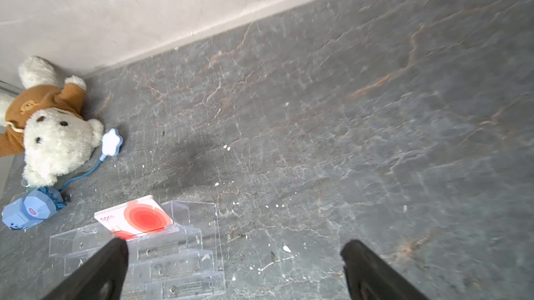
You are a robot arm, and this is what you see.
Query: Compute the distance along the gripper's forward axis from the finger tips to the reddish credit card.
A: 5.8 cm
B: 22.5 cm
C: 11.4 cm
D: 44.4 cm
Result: C
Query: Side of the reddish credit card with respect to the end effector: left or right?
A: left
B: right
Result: A
